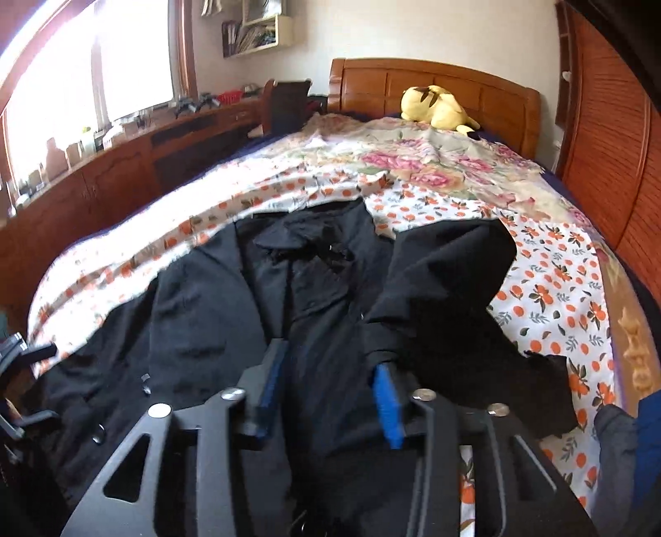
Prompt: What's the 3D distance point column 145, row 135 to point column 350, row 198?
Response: Around 107.8cm.

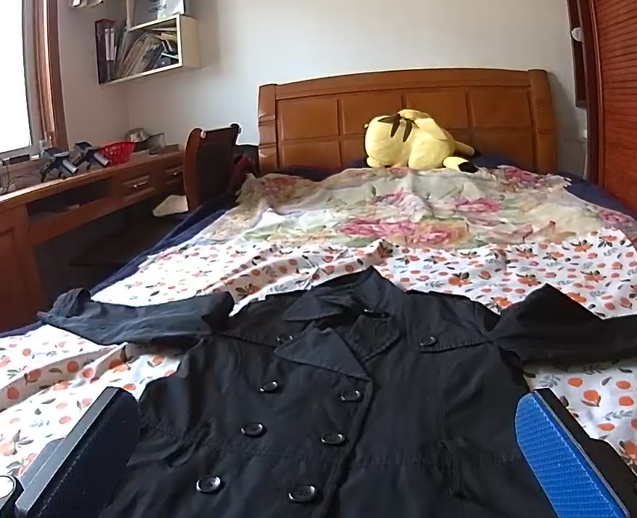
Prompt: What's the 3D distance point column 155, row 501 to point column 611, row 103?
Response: Around 179.7cm.

